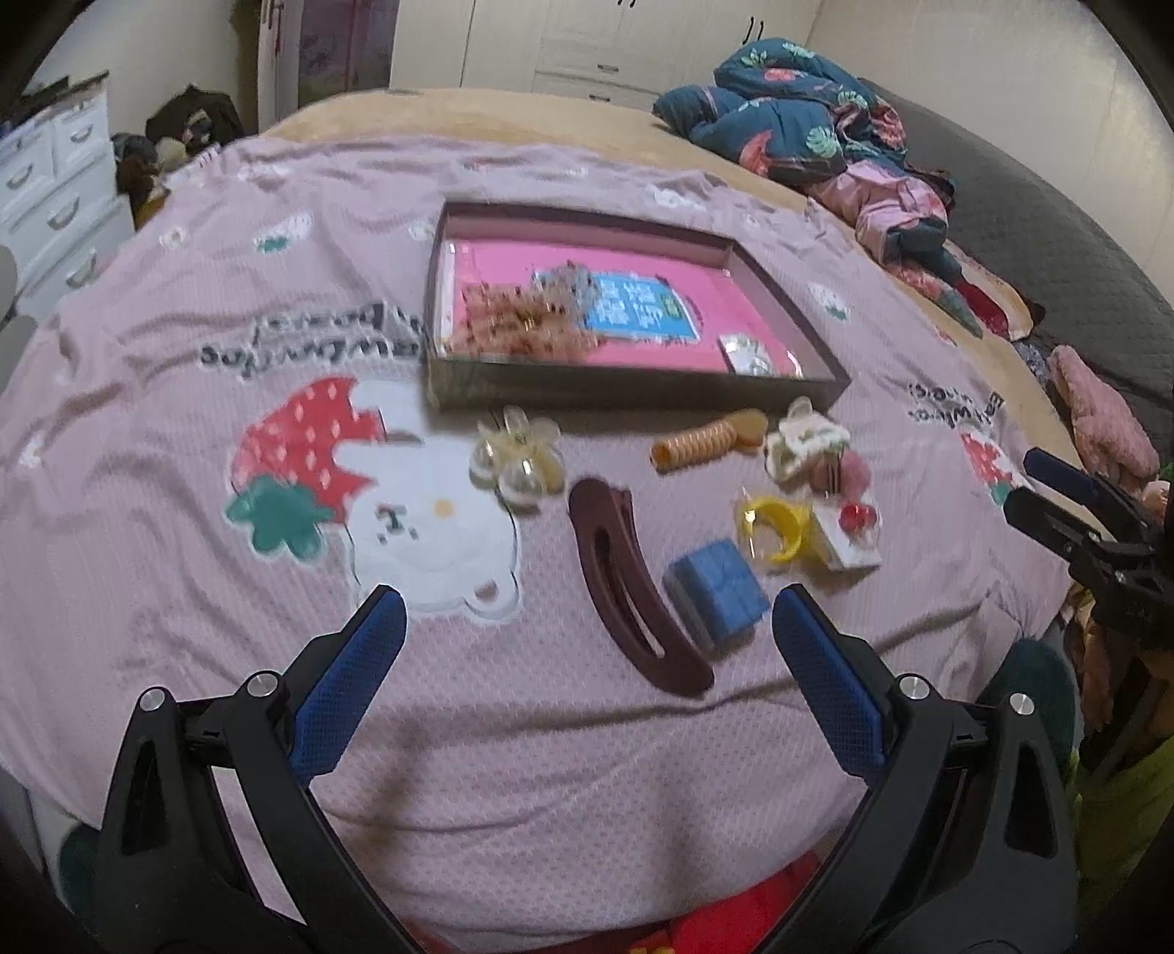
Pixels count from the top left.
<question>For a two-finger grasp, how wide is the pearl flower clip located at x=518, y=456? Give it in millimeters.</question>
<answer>46 mm.</answer>
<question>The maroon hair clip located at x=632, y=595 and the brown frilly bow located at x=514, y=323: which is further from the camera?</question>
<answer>The brown frilly bow.</answer>
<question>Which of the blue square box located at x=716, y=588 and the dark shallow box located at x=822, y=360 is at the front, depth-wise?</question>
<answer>The blue square box.</answer>
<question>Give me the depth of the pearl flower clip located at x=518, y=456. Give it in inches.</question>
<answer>8 in.</answer>
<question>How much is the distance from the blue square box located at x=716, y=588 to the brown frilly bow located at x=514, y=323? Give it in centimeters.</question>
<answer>19 cm.</answer>
